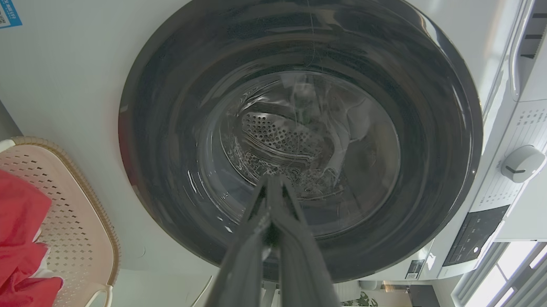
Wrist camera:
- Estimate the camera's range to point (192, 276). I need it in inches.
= 21.4
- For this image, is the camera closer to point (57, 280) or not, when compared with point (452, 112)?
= no
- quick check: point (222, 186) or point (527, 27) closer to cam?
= point (527, 27)
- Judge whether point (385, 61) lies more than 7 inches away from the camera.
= yes
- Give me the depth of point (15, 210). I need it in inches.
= 13.1
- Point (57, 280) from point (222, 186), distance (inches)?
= 13.1
